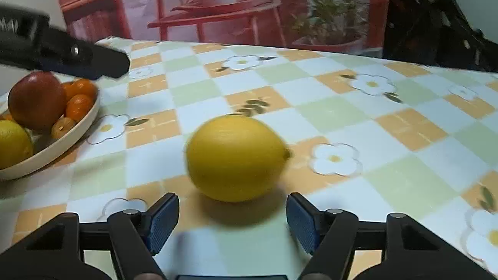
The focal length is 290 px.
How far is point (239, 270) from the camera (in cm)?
14.5
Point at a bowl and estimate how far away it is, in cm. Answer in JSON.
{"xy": [50, 149], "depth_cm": 23.1}
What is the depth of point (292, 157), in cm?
21.8
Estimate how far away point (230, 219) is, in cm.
17.6
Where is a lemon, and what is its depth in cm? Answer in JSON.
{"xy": [236, 157], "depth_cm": 15.9}
